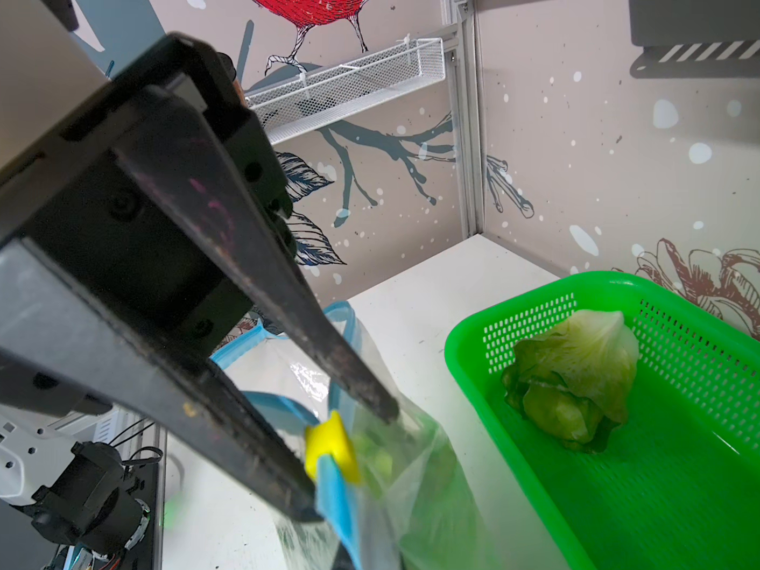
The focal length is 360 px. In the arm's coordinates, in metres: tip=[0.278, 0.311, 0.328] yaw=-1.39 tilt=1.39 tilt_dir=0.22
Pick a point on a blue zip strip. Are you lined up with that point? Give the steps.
Blue zip strip: pixel (334, 502)
Where the gripper would land if lowered vertically: below the image
Error right in the image ≈ -0.001 m
Error up in the image ≈ -0.008 m, after correcting for the viewing angle (in raw pixels, the point is above the landing spot)
Image right, in the arm's axes = (cos(yaw), sin(yaw)) = (cos(-1.39), sin(-1.39)) = (0.180, -0.984)
Image up, in the arm's axes = (-sin(yaw), cos(yaw)) = (0.984, 0.180)
Move = error right · image right + error up · image up = -0.001 · (0.180, -0.984) + (-0.008) · (0.984, 0.180) = (-0.008, 0.000) m
Goal = tip + move = (0.278, 0.311) + (-0.008, 0.000) = (0.270, 0.311) m
Length of the move = √((-0.008)² + 0.000²) = 0.008 m
Lined up (within 0.02 m)? 0.008 < 0.02, so yes
